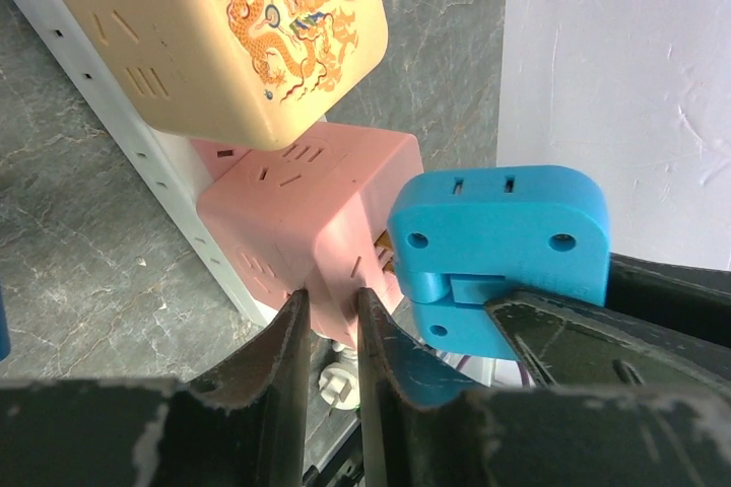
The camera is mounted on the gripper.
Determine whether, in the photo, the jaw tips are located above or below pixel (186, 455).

Above.

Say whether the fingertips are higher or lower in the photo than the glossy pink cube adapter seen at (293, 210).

Lower.

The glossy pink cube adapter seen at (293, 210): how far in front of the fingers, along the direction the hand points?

Around 1.6 centimeters.

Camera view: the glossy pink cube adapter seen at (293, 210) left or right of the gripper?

Left.

